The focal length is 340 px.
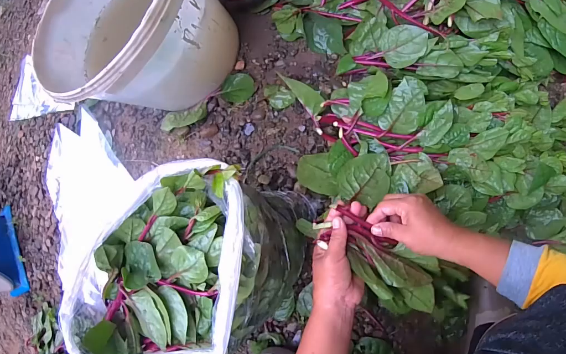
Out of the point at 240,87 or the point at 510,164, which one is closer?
the point at 510,164

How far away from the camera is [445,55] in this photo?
0.50 meters

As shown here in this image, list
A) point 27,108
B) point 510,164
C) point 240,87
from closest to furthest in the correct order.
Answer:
1. point 510,164
2. point 240,87
3. point 27,108

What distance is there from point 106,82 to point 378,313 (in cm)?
57.2

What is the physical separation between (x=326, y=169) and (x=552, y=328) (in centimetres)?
41.7

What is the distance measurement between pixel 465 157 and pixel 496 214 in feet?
0.37

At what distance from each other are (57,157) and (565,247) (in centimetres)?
116.8

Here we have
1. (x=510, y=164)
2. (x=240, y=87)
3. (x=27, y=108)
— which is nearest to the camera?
(x=510, y=164)

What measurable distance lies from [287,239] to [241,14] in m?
0.47

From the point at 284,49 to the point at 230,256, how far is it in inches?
17.52

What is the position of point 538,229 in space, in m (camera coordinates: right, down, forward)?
(0.450, 0.076, 0.473)

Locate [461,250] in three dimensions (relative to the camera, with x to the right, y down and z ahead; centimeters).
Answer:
(20.8, 8.2, 35.2)

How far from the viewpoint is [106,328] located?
16.84 inches

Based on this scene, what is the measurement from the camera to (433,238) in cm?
37.0

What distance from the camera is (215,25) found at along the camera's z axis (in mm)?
537

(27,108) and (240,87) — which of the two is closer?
(240,87)

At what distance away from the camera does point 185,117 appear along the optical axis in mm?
649

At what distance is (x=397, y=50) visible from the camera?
0.54m

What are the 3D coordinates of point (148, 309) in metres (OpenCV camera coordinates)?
(-0.191, 0.173, 0.418)

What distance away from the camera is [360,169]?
490mm

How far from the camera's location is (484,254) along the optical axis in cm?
33.9

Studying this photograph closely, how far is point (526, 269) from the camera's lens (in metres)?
0.29
